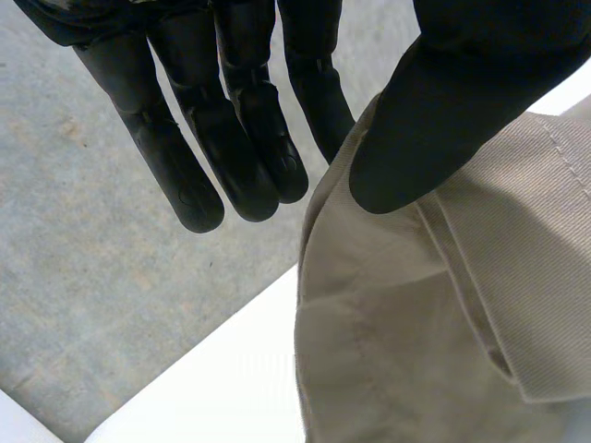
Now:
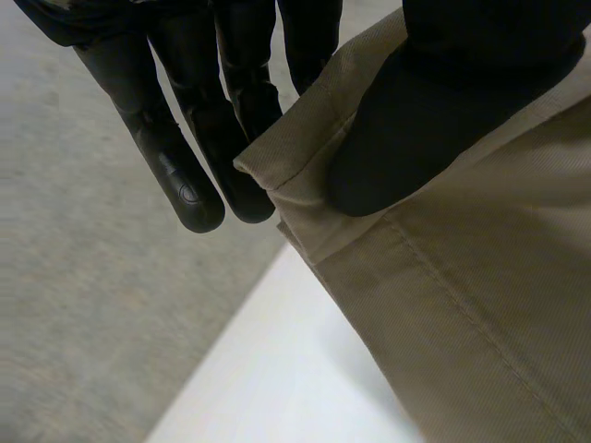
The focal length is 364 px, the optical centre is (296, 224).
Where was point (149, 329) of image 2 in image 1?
[150, 309]
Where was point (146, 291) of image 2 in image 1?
[158, 275]
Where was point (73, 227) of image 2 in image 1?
[114, 203]
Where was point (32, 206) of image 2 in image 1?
[86, 176]
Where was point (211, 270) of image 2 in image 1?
[219, 273]
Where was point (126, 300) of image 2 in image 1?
[139, 278]
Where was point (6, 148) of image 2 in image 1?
[81, 121]
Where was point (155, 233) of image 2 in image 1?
[181, 227]
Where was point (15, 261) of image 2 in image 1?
[56, 219]
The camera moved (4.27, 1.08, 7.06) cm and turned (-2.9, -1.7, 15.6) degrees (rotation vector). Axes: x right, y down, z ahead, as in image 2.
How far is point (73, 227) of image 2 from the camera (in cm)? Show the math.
In image 1: (114, 203)
Lens distortion: small
Corrected for the turn = (114, 203) rotated by (2.9, 1.7, -15.6) degrees = (126, 233)
Shift in x = 126 - 73 = 53 px
Pixels from centre = 126 - 296 = -170 px
Depth = (focal length · move right - pixels from centre · move ahead) / shift = (364 · 4.27 - (-170) · 7.06) / 53 = (1554.28 - (-1200.2)) / 53 = 2754.48 / 53 = 52.0 cm
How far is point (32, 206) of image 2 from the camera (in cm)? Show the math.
In image 1: (86, 176)
Lens distortion: small
Corrected for the turn = (86, 176) rotated by (2.9, 1.7, -15.6) degrees = (92, 215)
Shift in x = 92 - 32 = 60 px
Pixels from centre = 92 - 296 = -204 px
Depth = (focal length · move right - pixels from centre · move ahead) / shift = (364 · 4.27 - (-204) · 7.06) / 60 = (1554.28 - (-1440.24)) / 60 = 2994.52 / 60 = 49.9 cm
